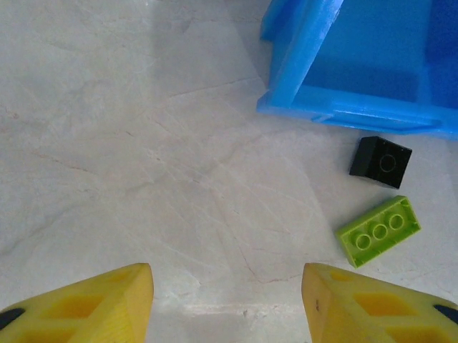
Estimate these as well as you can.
Which of these two is closer to the gripper's fingertips: the blue tray seen at <365, 64> or the black block seen at <381, 160>? Answer: the black block
If we want the gripper farther from the green lego seen at <391, 221>, do we nudge it right or left? Answer: left
If someone slid the green lego seen at <391, 221> over to the black block seen at <381, 160>, would it travel up or down in the frame? Answer: up
